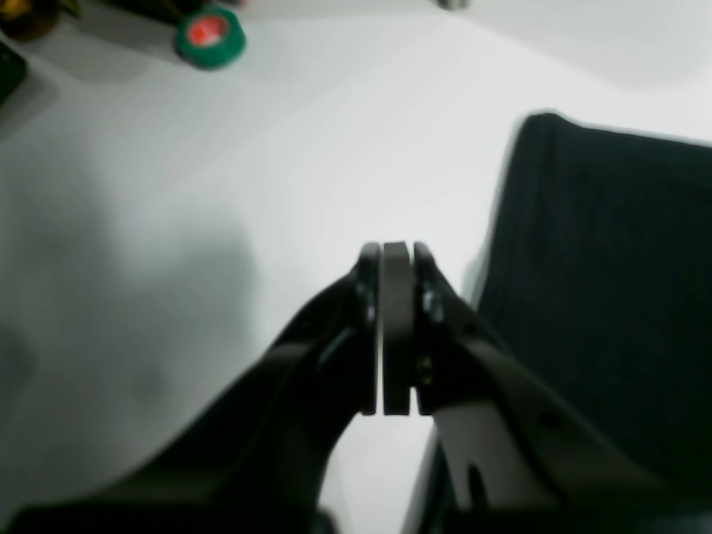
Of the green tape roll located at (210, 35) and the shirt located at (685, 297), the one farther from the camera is the green tape roll.
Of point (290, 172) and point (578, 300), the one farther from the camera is point (290, 172).
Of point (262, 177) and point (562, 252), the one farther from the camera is point (262, 177).
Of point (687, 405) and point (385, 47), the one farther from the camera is point (385, 47).
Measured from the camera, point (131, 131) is 38.2 centimetres away.
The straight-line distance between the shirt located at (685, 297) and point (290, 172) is 26.3 centimetres.
